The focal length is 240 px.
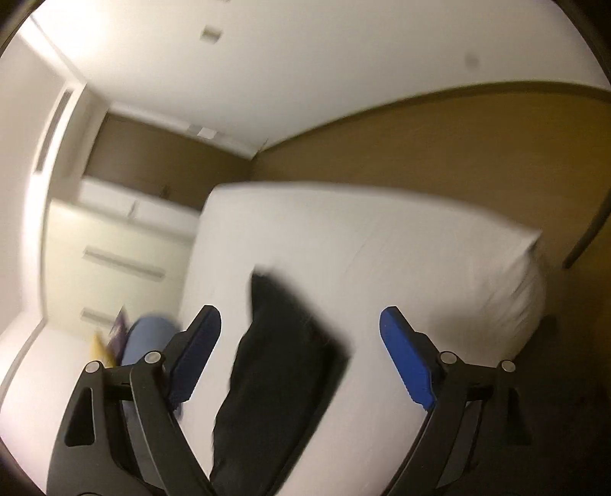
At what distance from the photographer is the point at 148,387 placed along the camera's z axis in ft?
0.17

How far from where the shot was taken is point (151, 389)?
51mm

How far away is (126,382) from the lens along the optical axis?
5.2 centimetres
